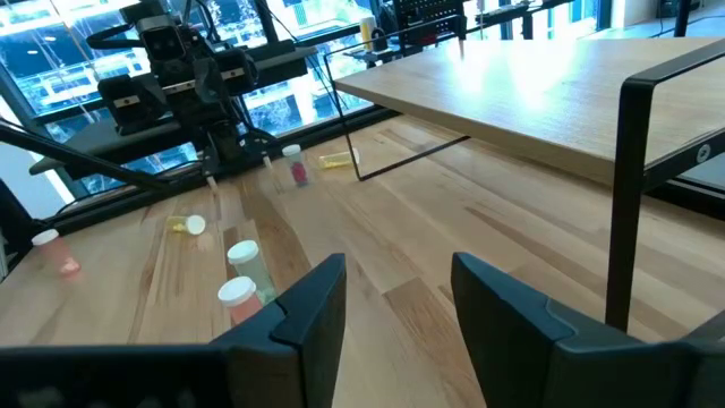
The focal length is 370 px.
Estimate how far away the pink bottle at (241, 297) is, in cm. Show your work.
Actual size ≈ 2.4 cm
Edges: (227, 307), (255, 288)
Apparent size = √((255 − 227)² + (307 − 288)²) = 34 px
Distance from the camera = focal length × actual size ÷ apparent size = 370 × 2.4 ÷ 34 = 26.1 cm
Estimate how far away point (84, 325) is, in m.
0.382
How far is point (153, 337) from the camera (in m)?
0.343
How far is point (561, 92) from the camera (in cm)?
23.7
